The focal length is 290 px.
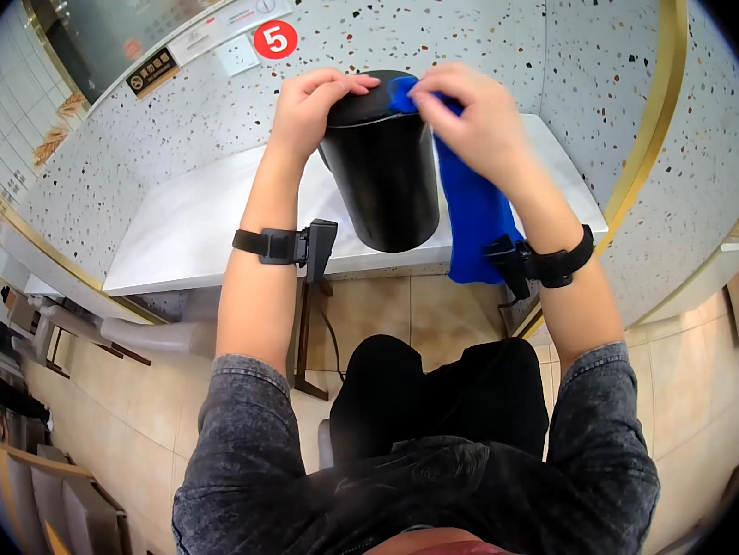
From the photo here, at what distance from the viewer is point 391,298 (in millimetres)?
1284

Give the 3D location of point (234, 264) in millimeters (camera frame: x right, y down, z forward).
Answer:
(-139, -14, 272)

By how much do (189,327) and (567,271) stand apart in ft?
2.091

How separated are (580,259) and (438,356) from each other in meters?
0.960

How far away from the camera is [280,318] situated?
0.293m

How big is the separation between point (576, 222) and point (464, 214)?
13.4cm

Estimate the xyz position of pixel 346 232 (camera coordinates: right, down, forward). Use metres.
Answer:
(-0.038, -0.073, 0.463)

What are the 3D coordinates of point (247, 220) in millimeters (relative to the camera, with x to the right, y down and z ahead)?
(-124, -59, 268)

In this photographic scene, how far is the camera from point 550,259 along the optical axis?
0.746 feet

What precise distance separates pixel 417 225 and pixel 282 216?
0.677ft

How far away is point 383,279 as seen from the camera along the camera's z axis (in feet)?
4.384

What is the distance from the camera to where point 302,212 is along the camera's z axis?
1.563 ft

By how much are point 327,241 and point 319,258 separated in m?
0.021

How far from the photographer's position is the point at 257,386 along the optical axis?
0.826 ft

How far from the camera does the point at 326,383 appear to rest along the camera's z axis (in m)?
1.219

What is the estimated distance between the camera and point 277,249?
0.889ft

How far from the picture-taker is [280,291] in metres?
0.286
